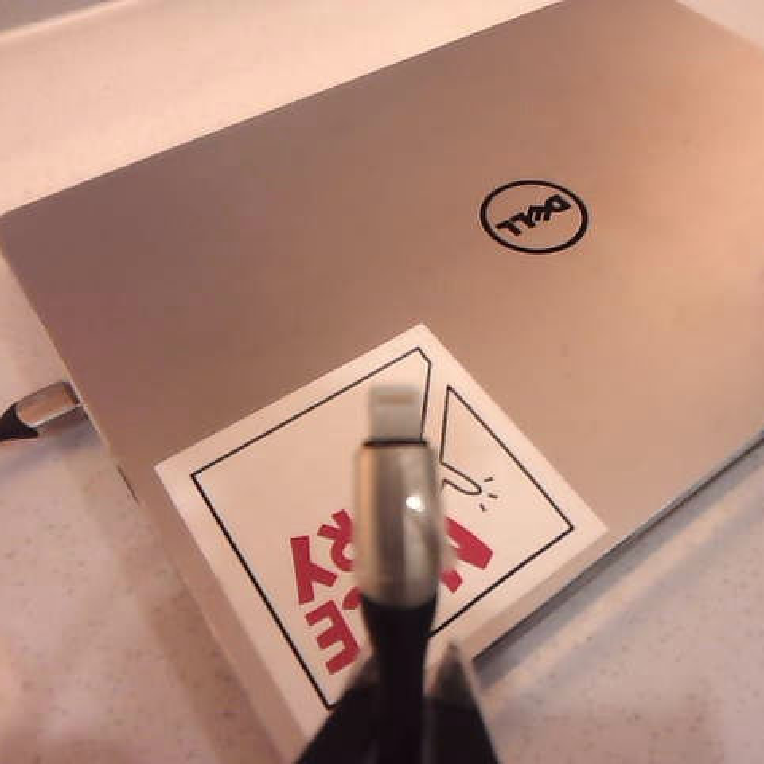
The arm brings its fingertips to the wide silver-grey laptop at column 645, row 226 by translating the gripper 6.7cm right, 0.1cm up and 19.8cm forward.
